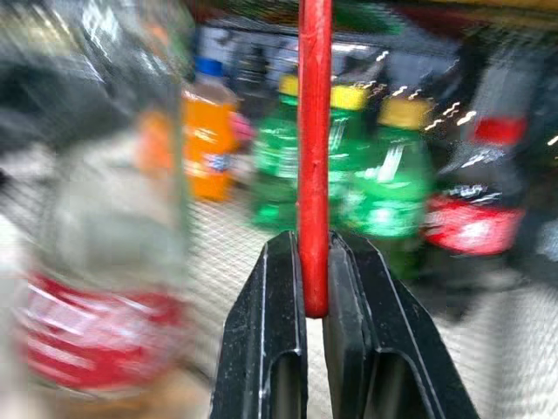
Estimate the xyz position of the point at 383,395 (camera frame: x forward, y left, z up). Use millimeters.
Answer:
(61, -19, -33)

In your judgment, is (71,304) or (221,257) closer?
(71,304)

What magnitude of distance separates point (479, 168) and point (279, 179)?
162 mm

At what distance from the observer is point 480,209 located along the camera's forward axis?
0.229m

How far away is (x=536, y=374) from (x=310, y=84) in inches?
10.41

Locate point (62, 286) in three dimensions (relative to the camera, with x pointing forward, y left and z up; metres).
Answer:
(0.106, 0.066, -0.024)

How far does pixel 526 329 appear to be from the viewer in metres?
0.275

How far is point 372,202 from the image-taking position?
245mm

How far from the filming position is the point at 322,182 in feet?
0.265

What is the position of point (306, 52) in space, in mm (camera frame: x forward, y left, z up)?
(77, -7, 35)

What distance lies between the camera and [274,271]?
0.248 feet

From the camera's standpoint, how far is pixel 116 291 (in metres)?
0.108

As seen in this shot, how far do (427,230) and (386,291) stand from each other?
206 millimetres

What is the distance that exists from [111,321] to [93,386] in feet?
0.077

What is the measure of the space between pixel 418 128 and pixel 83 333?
8.92 inches

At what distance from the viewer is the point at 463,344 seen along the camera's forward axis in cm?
25.0

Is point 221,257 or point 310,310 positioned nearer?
point 310,310

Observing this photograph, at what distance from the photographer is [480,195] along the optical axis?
23.0 cm

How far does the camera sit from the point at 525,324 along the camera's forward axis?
281 mm

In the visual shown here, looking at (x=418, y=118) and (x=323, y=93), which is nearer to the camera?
(x=323, y=93)

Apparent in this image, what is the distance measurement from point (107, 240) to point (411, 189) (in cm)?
19.9

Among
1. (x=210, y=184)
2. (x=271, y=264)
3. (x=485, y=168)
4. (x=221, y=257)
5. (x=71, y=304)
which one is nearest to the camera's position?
(x=271, y=264)

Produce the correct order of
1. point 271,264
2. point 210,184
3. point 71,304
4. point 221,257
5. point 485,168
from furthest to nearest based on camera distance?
point 210,184, point 221,257, point 485,168, point 71,304, point 271,264
